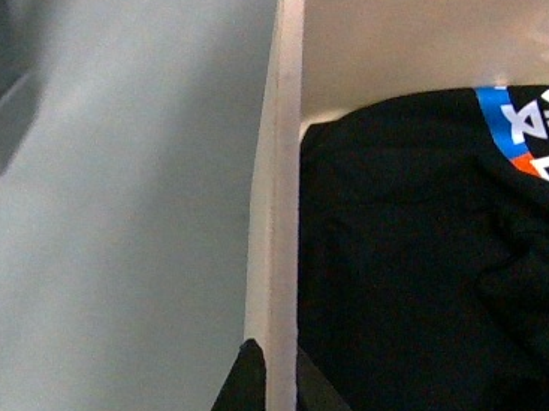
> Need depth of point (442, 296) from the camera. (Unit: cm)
24.1 cm
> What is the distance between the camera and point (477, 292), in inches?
9.6 in
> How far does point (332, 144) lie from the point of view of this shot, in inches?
9.9 in
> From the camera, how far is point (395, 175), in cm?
25.0 cm
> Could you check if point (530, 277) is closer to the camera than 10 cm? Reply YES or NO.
NO
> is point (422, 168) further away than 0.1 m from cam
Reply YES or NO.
YES
